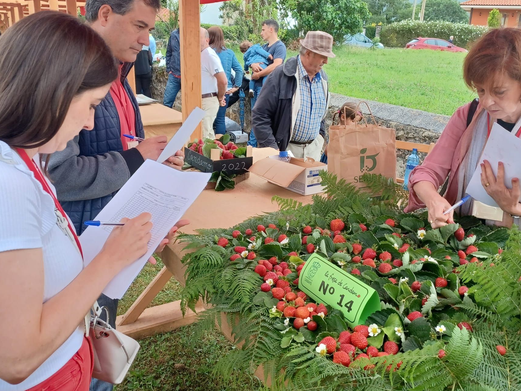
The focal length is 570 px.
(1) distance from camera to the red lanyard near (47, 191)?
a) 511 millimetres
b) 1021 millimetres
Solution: b) 1021 millimetres
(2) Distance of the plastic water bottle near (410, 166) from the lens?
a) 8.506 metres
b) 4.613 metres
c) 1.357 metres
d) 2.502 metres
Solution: d) 2.502 metres
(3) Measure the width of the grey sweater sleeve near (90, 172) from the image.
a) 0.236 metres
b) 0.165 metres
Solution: b) 0.165 metres
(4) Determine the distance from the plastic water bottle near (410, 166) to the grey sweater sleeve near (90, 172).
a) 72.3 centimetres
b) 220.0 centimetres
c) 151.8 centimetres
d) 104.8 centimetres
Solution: c) 151.8 centimetres
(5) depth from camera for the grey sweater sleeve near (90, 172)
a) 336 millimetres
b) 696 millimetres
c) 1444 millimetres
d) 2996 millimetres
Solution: c) 1444 millimetres
